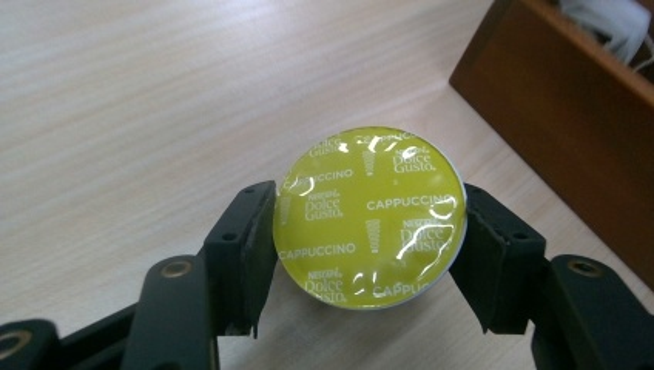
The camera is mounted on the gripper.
The estimated width of the yellow-green Dolce Gusto cappuccino capsule at (369, 227) is 48 mm.
